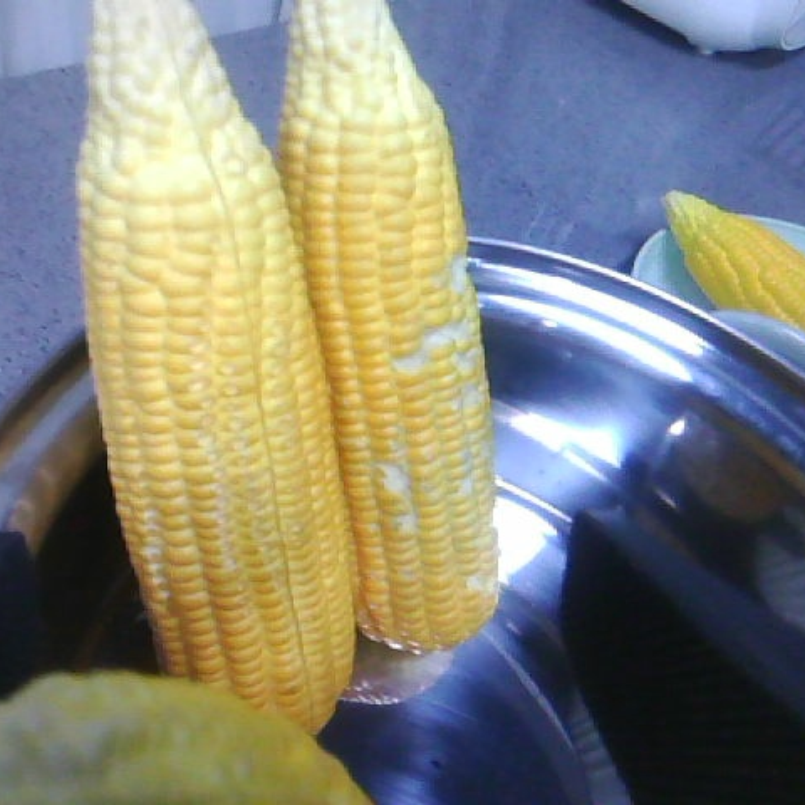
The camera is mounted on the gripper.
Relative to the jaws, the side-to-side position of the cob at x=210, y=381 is 1.6 centimetres to the left.
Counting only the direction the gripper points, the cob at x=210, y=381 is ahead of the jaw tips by 4.2 centimetres.
